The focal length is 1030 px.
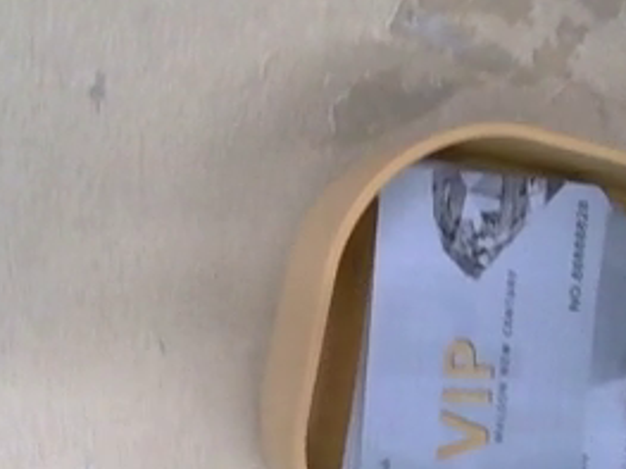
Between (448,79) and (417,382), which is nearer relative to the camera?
(417,382)

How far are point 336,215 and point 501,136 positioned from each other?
3.9cm

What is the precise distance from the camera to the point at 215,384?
0.233m

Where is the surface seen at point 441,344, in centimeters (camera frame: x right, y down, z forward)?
(2.8, 2.4, 22.0)

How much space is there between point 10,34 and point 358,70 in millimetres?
75

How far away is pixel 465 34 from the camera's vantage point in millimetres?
248

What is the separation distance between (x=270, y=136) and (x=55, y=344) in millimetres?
66

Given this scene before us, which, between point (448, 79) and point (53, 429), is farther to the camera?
point (448, 79)

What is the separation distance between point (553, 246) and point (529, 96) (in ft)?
0.148

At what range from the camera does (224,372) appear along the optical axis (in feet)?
0.767

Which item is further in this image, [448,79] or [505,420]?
[448,79]

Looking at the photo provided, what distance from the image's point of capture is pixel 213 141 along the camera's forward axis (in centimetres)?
23.2

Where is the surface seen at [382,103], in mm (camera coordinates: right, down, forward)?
(17, -30, 243)

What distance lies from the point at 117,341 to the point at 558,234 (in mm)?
100

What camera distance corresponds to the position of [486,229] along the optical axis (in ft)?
0.728

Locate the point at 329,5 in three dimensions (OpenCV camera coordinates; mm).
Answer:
(4, -51, 239)

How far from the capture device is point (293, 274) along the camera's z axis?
23.4cm

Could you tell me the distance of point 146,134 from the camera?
0.229 metres

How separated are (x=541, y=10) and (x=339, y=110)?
0.058 metres

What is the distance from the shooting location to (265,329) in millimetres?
236

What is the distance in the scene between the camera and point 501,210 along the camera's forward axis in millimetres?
223
